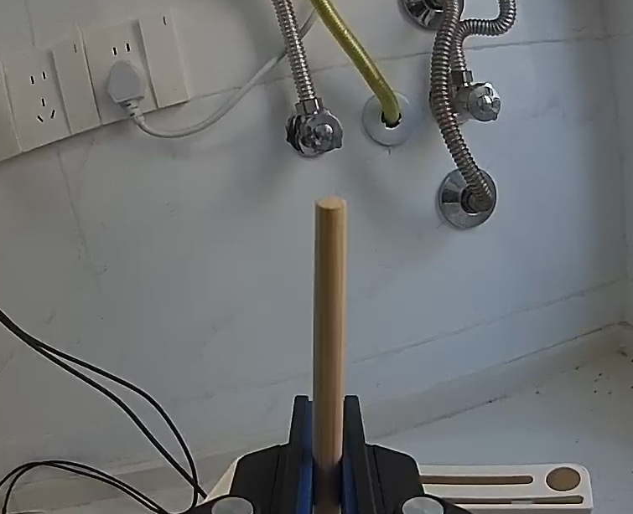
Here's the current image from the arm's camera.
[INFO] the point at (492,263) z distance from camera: 53.9 cm.
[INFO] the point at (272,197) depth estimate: 48.3 cm.
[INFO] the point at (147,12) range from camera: 41.6 cm.
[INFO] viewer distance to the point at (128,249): 47.3 cm.
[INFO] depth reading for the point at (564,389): 55.0 cm.
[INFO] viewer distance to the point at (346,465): 9.1 cm.
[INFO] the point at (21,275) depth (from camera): 46.1 cm.
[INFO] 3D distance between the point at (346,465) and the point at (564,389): 55.6 cm.
